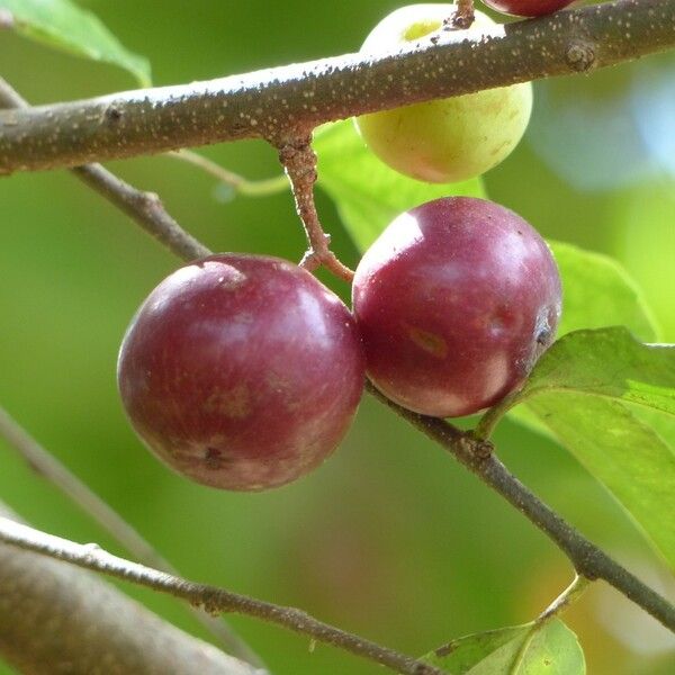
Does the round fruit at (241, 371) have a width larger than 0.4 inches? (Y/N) Y
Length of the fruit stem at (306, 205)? 0.5 inches
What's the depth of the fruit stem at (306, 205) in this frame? 6.3 inches
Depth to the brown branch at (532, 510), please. 6.1 inches
